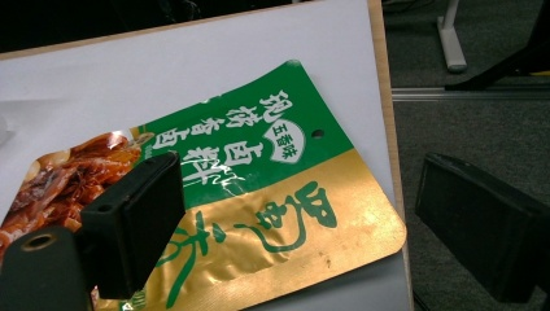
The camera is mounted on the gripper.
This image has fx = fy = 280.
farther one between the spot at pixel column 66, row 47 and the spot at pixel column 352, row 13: the spot at pixel column 66, row 47
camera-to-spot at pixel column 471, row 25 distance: 140 cm
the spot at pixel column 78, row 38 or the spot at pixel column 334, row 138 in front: the spot at pixel column 334, row 138
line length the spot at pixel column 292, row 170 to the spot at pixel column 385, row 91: 11 cm
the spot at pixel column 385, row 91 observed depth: 21 cm
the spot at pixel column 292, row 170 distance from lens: 16 cm
